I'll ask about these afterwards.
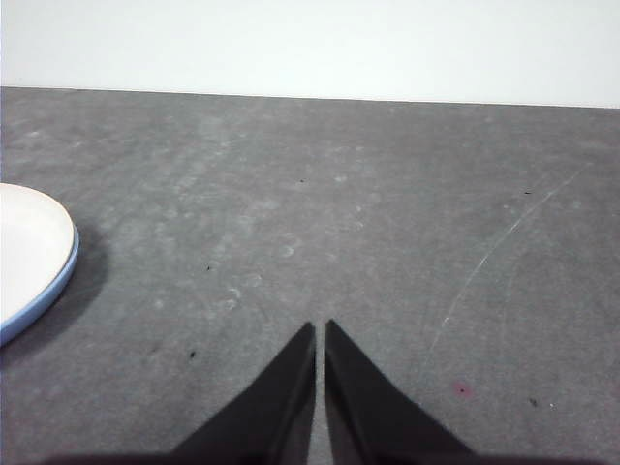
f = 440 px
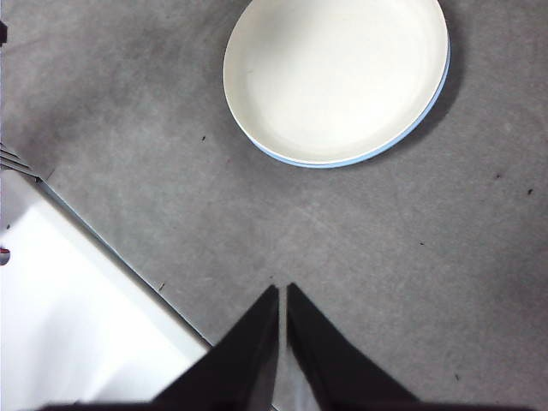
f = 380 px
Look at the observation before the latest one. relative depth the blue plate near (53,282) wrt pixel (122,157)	-233 mm.
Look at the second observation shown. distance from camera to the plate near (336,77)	370 mm.
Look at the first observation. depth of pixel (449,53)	640 mm.
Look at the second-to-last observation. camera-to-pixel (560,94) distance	655 mm.
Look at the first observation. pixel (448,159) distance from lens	503 mm.
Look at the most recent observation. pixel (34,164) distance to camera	487 mm.
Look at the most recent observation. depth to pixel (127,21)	499 mm.
